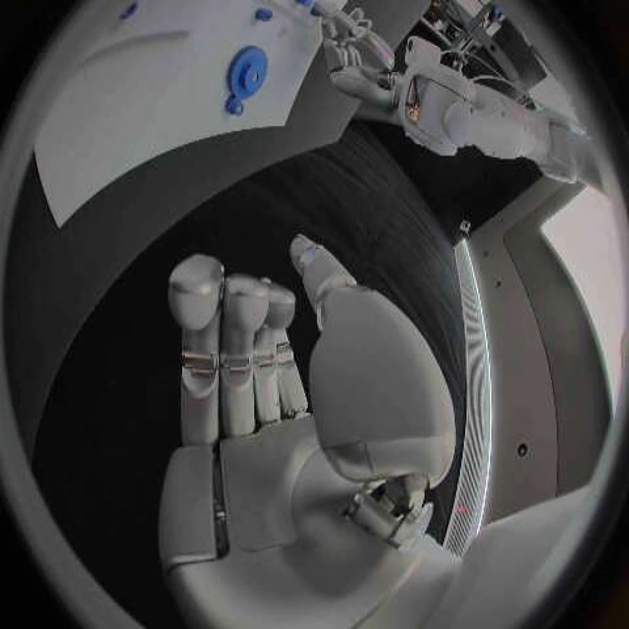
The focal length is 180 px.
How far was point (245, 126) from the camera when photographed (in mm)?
211

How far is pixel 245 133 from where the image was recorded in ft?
0.785

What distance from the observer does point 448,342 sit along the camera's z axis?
1.258m

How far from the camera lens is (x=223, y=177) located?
0.892 ft

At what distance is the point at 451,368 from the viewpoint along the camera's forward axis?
46.31 inches

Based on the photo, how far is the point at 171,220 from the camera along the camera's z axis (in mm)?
216

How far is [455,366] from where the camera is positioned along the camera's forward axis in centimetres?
122.7
